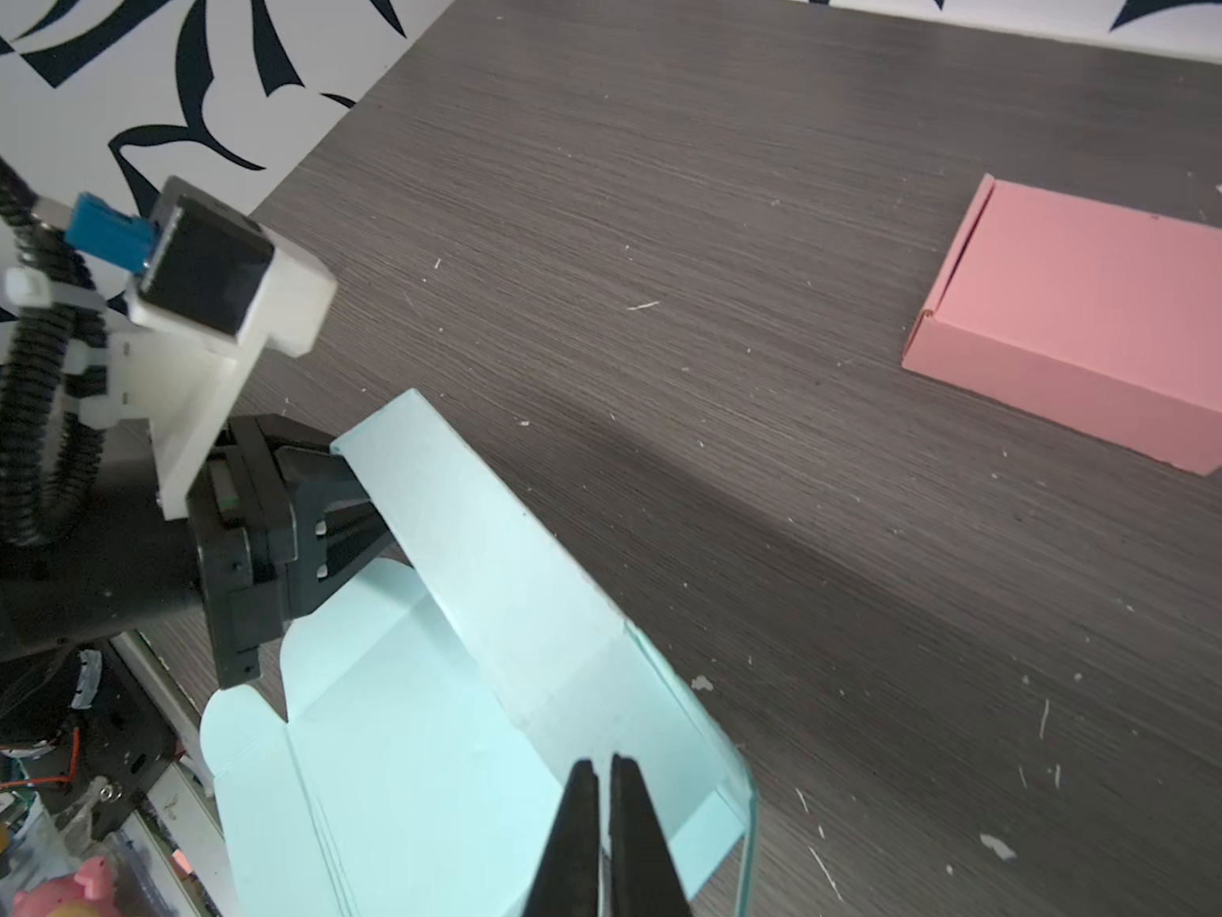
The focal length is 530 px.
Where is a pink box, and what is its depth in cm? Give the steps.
Pixel: (1139, 325)
Edges: (1088, 433), (1146, 214)
Span in pixels = sqrt((1146 - 1088)**2 + (433 - 214)**2) = 227 px
Actual span ~ 11.0 cm
Distance = focal length * actual span / span in pixels = 530 * 11.0 / 227 = 25.7 cm
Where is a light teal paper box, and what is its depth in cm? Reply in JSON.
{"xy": [542, 662], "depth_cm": 13.9}
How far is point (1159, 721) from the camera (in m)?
0.229
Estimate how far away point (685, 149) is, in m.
0.443
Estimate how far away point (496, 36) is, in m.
0.586
